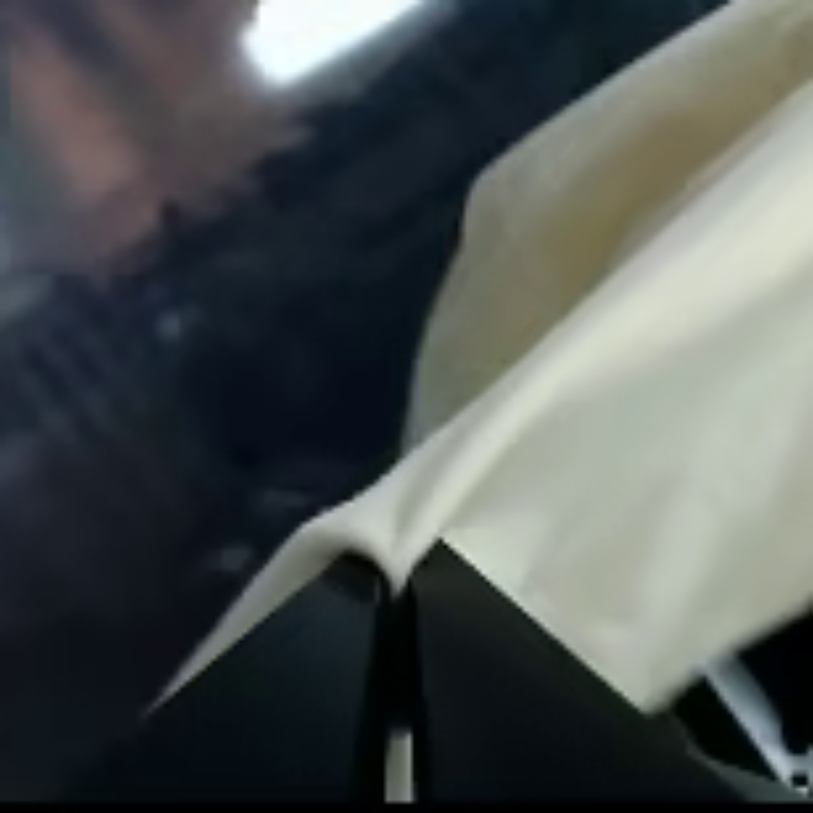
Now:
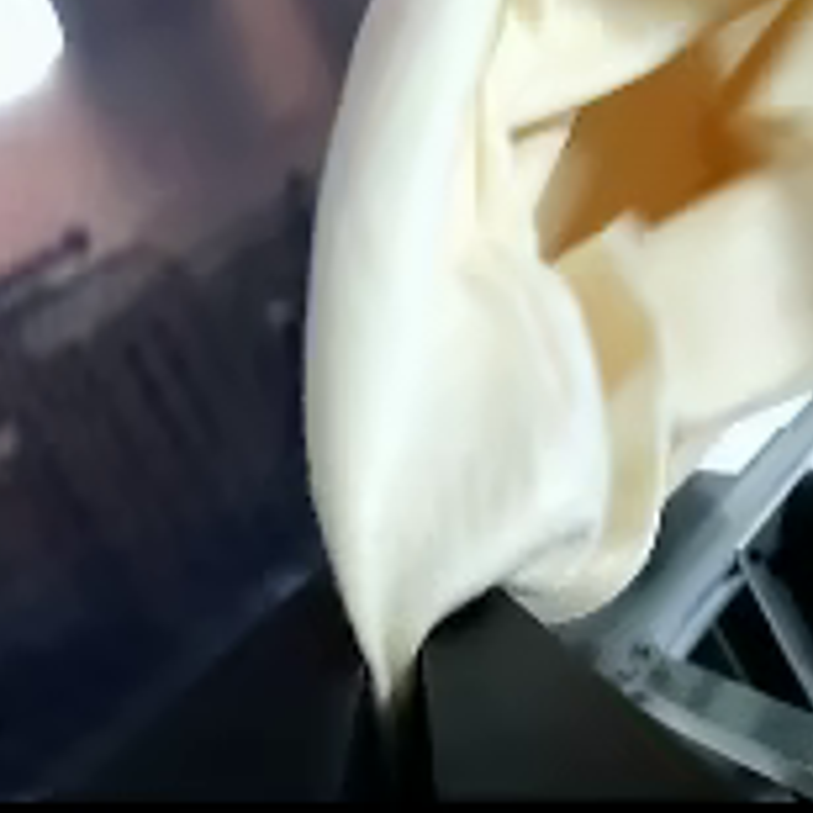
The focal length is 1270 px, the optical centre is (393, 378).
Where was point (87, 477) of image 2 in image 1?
out of view
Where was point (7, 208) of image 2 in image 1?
out of view
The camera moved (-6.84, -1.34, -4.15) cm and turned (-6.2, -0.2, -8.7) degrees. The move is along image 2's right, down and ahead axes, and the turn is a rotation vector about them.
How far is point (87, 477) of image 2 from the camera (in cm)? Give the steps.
Same point in image 1: out of view, so can't triangulate
Estimated depth: about 52.7 cm
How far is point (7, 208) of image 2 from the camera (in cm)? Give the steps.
Same point in image 1: out of view, so can't triangulate
Estimated depth: about 51.3 cm
